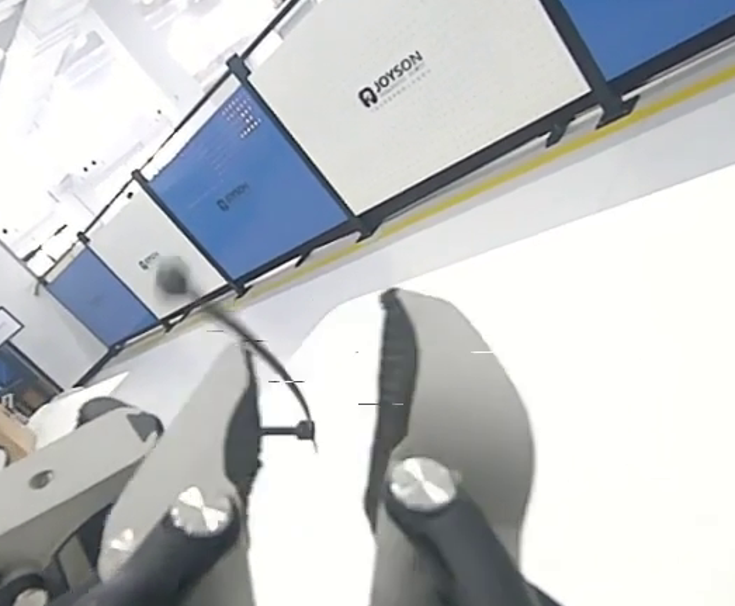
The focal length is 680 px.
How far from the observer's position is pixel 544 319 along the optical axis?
0.42 metres

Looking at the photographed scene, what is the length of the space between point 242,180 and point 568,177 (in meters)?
1.77

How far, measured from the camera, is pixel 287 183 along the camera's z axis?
3214 mm

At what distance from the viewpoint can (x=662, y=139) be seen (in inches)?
76.50

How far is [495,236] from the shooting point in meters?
2.15

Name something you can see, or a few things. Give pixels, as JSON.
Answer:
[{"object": "zip tie", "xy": [219, 311]}]

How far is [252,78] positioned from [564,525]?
2.94 meters

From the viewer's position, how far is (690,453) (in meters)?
0.27

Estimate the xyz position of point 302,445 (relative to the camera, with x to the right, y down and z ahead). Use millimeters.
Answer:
(-49, 116, 500)

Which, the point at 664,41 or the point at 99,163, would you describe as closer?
the point at 664,41

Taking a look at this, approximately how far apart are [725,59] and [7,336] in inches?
167.43

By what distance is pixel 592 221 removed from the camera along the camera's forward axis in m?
0.48

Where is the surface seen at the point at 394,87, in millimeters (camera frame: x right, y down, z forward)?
(114, -853, 2678)

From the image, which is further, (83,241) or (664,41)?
(83,241)

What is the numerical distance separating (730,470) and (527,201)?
2.03 m

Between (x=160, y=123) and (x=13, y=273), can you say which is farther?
(x=160, y=123)

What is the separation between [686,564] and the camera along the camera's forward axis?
0.755 feet

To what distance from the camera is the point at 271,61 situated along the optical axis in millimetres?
2842
